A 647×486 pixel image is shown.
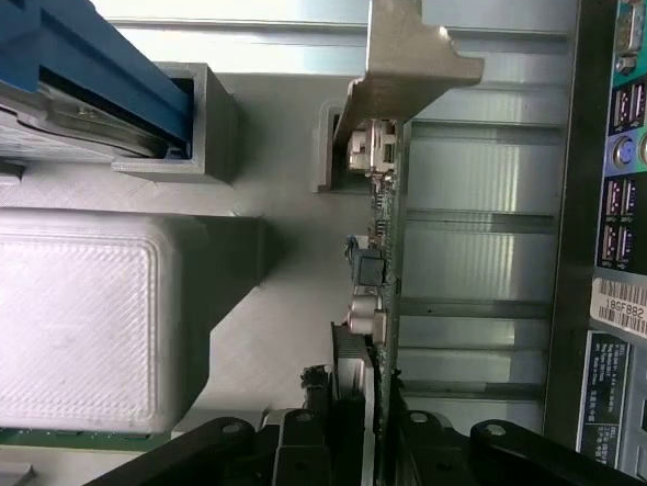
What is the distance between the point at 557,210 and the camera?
19.2 cm

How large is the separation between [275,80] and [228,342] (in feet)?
0.386

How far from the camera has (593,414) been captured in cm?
18.5

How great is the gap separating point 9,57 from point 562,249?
0.190 meters

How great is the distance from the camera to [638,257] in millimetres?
156

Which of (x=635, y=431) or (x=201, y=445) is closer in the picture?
(x=201, y=445)

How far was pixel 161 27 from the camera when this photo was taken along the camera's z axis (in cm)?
19.2

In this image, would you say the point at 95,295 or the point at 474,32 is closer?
the point at 95,295

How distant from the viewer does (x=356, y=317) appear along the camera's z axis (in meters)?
0.131

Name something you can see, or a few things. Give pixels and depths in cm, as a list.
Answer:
- long silver bracket [409,54]: 7.0 cm

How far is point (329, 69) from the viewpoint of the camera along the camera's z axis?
0.628 ft

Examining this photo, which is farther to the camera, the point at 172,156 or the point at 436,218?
the point at 436,218

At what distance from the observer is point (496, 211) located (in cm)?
19.4

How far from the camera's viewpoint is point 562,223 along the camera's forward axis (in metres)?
0.180

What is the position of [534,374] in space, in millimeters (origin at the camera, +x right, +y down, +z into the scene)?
(98, 61, 198)

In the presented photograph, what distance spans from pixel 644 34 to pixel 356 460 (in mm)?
177

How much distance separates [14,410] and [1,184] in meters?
0.177

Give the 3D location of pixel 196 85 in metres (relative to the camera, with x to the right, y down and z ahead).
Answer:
(-0.043, -0.054, 0.148)
